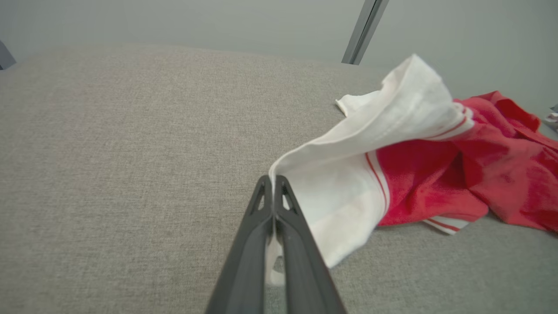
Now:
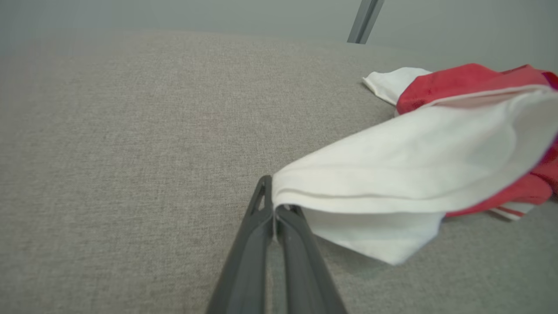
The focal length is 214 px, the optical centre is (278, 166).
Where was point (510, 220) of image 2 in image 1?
[447, 234]
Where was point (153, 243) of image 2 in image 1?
[135, 232]
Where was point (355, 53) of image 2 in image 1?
[337, 75]
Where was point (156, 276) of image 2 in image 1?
[134, 258]
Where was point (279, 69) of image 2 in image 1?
[262, 89]
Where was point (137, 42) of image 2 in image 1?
[141, 59]
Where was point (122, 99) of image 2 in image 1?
[122, 112]
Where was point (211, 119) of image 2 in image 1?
[195, 132]
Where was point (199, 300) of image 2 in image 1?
[165, 278]
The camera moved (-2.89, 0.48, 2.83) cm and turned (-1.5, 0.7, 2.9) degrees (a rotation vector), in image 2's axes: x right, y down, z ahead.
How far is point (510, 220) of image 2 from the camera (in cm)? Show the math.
In image 1: (447, 234)
Lens distortion: too large to triangulate
Depth by eye ~ 14.9 cm
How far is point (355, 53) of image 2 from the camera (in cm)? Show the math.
In image 1: (337, 75)
Lens distortion: small
With the camera's turn undone = (337, 75) rotated by (1.5, -0.7, -2.9) degrees = (330, 66)
Parallax in x = 330 - 355 = -25 px
Pixels from centre = 330 - 278 = 52 px
Depth = (focal length * move right - pixels from centre * move ahead) / parallax = (214 * (-2.89) - 52 * 2.83) / (-25) = (-618.46 - 147.16) / (-25) = -765.62 / (-25) = 30.6 cm
